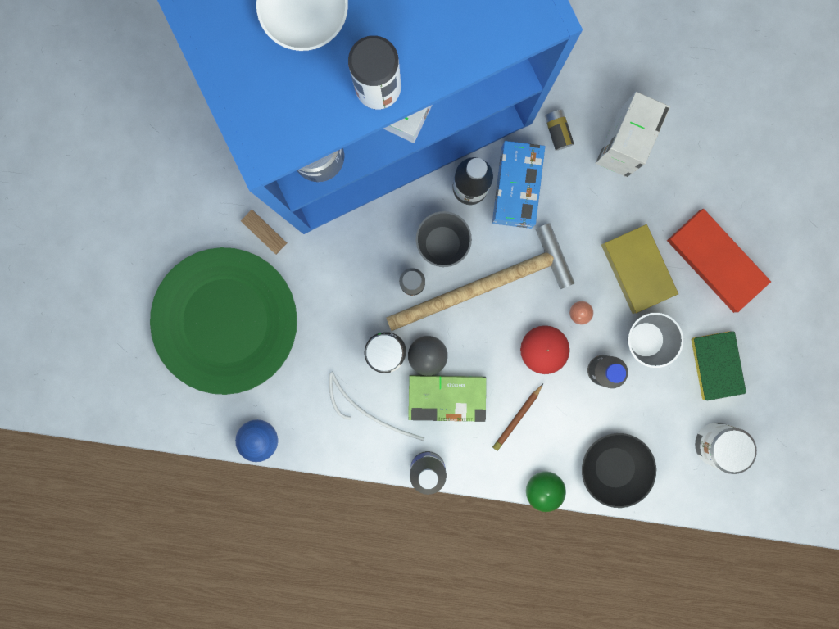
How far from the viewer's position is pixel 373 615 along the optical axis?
2719mm

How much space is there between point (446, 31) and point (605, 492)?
35.41 inches

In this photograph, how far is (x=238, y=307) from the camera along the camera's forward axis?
6.236 ft

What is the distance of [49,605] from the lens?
2720mm

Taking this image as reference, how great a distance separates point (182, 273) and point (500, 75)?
0.648 m

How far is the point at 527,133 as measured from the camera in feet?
6.259

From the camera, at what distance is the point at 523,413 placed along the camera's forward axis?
74.42 inches

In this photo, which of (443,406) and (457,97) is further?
(443,406)

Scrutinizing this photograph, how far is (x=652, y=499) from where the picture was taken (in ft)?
6.232

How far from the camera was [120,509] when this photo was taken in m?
2.723

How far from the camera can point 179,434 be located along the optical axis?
74.89 inches

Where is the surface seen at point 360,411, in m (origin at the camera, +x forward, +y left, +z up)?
(1.898, 0.100, -0.164)

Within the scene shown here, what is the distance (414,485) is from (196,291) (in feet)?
1.619

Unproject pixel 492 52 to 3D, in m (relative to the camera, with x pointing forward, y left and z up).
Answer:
(1.307, -0.084, 0.305)

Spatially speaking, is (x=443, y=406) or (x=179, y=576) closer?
(x=443, y=406)

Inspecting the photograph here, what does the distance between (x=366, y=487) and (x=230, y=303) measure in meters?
0.951

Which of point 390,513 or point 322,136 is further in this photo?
point 390,513

